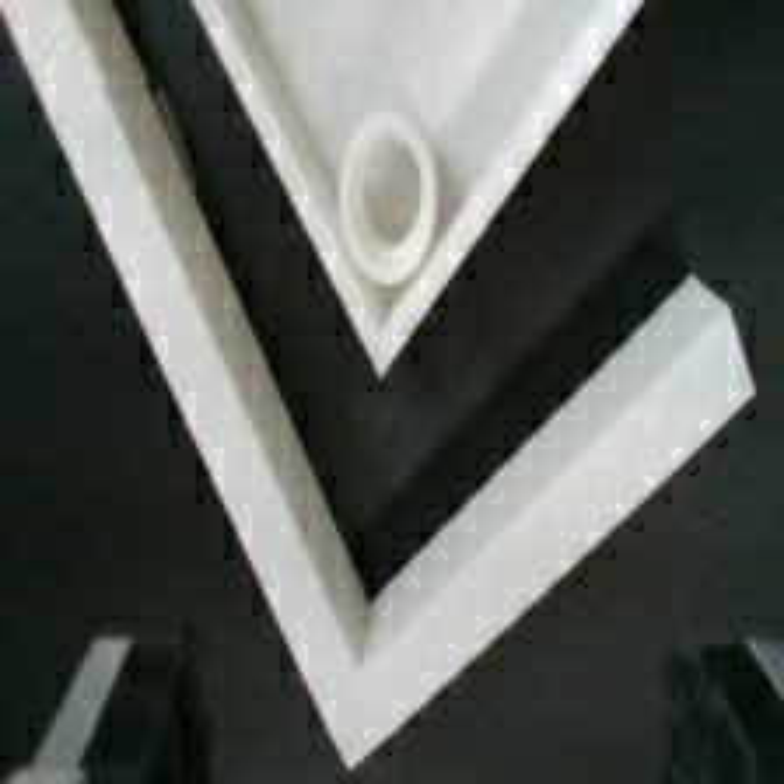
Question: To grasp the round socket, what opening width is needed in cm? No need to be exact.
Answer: 3 cm

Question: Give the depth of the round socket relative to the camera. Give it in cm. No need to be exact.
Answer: 21 cm

